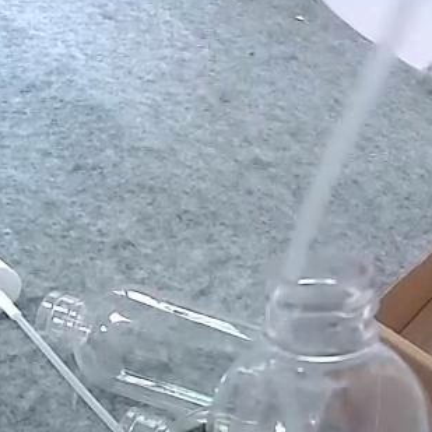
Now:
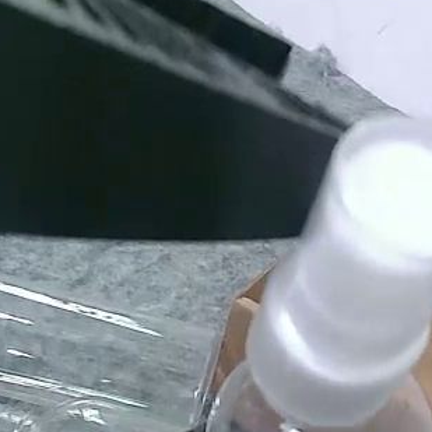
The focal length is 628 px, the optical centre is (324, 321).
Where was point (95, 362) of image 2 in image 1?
[216, 371]
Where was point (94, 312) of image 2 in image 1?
[214, 322]
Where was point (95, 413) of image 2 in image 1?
hidden
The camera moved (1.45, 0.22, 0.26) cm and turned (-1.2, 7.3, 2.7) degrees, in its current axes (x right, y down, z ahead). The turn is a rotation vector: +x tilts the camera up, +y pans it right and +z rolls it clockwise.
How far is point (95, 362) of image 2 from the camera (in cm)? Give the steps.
Match in image 1: (216, 371)
Lens distortion: small
Without the rotation = (216, 371) rotated by (1.2, -7.3, -2.7) degrees = (134, 366)
Parallax in x = 134 − 95 = 39 px
Pixels from centre = 134 − 324 = -190 px
Depth = (focal length × move right − pixels from centre × move ahead) ÷ parallax = (628 × 1.45 − (-190) × 0.26) ÷ 39 = (910.6 − (-49.4)) ÷ 39 = 960 ÷ 39 = 24.6 cm
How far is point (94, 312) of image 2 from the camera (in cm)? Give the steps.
Match in image 1: (214, 322)
Lens distortion: small
Without the rotation = (214, 322) rotated by (1.2, -7.3, -2.7) degrees = (129, 316)
Parallax in x = 129 − 94 = 35 px
Pixels from centre = 129 − 324 = -195 px
Depth = (focal length × move right − pixels from centre × move ahead) ÷ parallax = (628 × 1.45 − (-195) × 0.26) ÷ 35 = (910.6 − (-50.7)) ÷ 35 = 961.3 ÷ 35 = 27.5 cm
